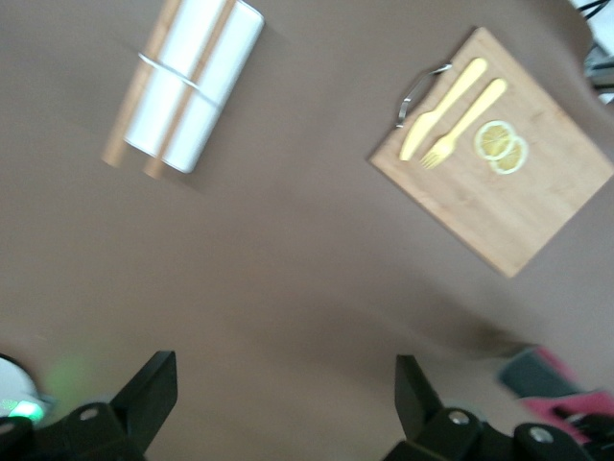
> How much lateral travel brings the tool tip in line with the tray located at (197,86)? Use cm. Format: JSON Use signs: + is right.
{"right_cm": -12.0}
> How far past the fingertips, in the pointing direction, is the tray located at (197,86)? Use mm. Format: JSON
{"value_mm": 281}
